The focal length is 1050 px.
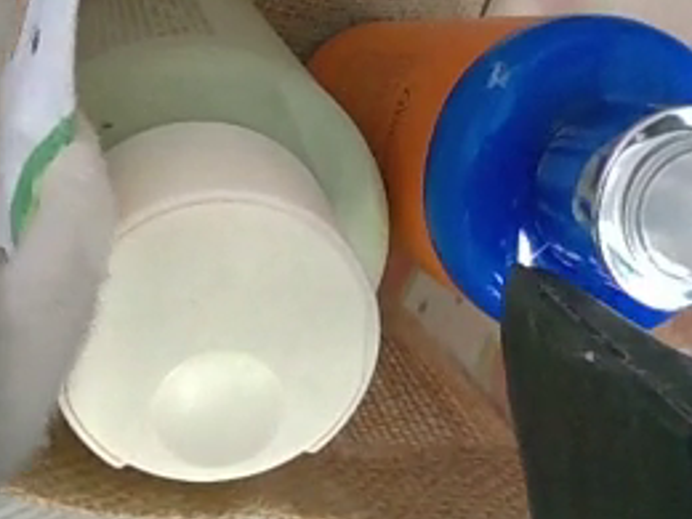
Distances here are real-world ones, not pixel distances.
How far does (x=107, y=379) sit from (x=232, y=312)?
0.019m

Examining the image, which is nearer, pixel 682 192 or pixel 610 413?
pixel 610 413

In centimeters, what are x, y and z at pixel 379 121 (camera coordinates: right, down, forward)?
(0.7, -2.8, 21.1)

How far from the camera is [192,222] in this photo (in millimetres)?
144

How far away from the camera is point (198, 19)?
8.05 inches

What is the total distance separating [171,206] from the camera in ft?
0.468

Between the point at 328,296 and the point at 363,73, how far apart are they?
0.301 ft

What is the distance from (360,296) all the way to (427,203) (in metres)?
0.028

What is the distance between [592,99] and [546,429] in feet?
0.214

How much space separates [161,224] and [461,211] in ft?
0.179

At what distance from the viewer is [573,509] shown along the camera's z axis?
0.397 ft

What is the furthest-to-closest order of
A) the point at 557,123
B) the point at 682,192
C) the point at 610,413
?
1. the point at 557,123
2. the point at 682,192
3. the point at 610,413

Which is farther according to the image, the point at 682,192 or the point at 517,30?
the point at 517,30

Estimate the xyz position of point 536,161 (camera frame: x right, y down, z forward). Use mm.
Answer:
(31, -16, 173)

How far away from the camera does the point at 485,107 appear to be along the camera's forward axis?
172mm

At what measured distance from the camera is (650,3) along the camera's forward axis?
242 millimetres

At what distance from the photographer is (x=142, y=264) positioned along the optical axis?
0.464 ft

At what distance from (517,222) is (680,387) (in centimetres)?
7.4

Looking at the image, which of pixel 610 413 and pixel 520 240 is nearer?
pixel 610 413

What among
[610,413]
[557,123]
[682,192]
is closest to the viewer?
[610,413]

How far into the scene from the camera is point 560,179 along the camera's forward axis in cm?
16.5

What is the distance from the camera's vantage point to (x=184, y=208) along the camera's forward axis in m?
0.143

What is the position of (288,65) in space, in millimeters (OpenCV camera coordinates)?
(-11, -37, 194)
